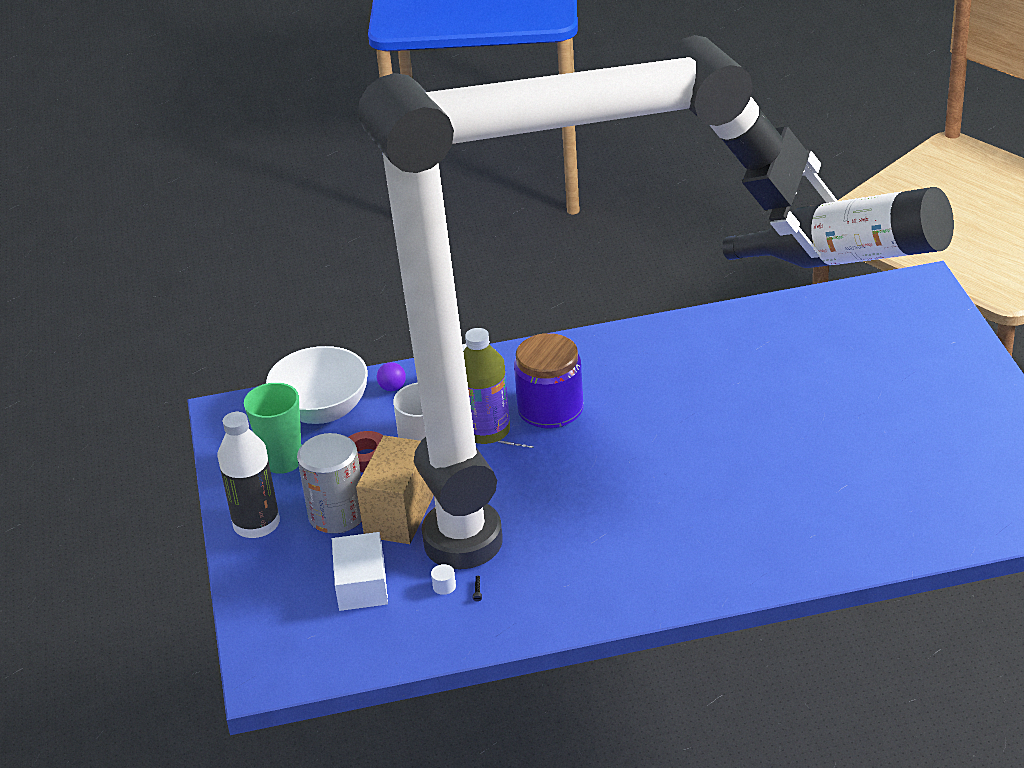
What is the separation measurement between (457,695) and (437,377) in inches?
42.69

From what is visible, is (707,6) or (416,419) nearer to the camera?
(416,419)

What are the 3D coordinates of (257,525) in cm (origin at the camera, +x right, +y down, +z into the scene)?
(-31.9, 17.7, 233.5)

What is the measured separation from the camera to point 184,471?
3.550 metres

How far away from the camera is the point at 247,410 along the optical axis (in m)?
2.381

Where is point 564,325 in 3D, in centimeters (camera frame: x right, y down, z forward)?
(10.8, -12.0, 382.9)

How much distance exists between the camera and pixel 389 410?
252.7cm

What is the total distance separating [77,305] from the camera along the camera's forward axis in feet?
13.128

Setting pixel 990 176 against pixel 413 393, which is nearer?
pixel 413 393

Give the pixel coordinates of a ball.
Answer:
(391,376)

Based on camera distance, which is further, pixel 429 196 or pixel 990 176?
pixel 990 176

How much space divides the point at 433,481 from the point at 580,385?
33.2 cm

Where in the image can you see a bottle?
[486,388]

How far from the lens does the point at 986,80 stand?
447.7cm

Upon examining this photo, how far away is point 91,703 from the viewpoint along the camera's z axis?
310.3cm

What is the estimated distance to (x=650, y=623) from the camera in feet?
7.173

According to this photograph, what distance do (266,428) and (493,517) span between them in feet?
1.057

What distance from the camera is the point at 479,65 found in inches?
185.09

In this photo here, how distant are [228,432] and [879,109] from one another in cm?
256.5
